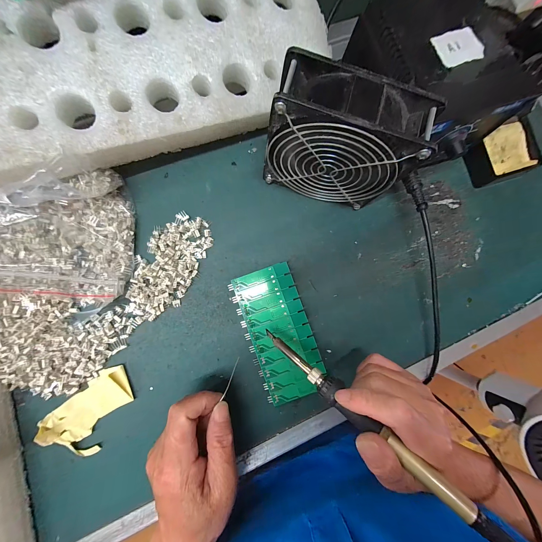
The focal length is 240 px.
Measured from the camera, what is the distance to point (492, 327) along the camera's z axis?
27.9 centimetres

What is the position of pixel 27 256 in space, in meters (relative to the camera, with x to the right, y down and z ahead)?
(-0.231, -0.014, 0.224)

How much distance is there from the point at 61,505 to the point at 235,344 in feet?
0.733

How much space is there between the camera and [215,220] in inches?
10.24

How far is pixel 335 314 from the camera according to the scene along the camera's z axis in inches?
10.55

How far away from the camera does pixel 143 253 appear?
0.251 meters

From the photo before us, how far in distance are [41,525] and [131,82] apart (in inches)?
16.17

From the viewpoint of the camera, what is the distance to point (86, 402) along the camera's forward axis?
227 mm

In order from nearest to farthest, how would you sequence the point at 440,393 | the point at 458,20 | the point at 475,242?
the point at 458,20, the point at 475,242, the point at 440,393

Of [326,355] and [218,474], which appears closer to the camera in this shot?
[218,474]

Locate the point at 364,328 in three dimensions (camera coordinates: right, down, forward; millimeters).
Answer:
(107, 66, 270)

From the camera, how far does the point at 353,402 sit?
171mm

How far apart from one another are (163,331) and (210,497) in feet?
0.475

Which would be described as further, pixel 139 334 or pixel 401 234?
pixel 401 234

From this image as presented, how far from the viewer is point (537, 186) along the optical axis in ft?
0.970

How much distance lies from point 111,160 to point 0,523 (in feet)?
1.053

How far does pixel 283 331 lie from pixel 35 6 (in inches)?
13.19

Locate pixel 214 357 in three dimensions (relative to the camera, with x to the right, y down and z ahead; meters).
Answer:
(-0.060, 0.091, 0.250)

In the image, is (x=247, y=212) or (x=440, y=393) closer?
(x=247, y=212)

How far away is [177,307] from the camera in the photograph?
0.820 ft

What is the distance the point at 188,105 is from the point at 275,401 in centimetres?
29.8

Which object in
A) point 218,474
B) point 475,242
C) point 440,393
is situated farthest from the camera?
point 440,393

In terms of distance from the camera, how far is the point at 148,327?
24.5 cm
